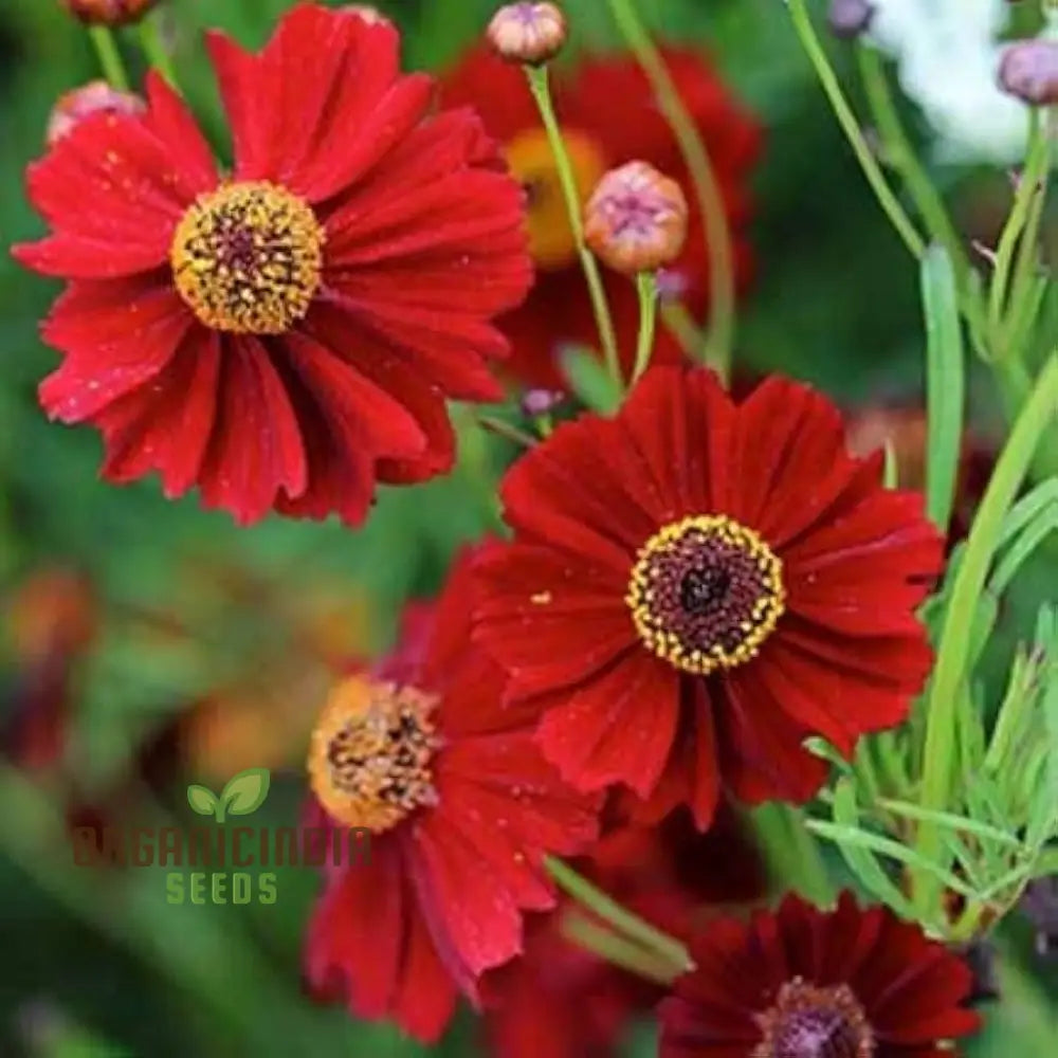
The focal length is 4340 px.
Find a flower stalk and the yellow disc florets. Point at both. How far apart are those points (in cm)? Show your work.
Flower stalk: at (577, 218), depth ≈ 29.7 cm
Yellow disc florets: at (706, 593), depth ≈ 29.2 cm
Difference across the image ≈ 2.7 cm
Depth difference = 29.7 − 29.2 = 0.5 cm
Distance = √(difference across the image² + depth difference²) = √(2.7² + 0.5²) = 2.7 cm
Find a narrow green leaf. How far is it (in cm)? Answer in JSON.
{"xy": [943, 383], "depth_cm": 29.5}
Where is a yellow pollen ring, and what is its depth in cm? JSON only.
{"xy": [747, 622], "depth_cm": 29.5}
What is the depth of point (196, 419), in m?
0.297
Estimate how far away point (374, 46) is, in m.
0.300
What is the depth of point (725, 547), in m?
0.295
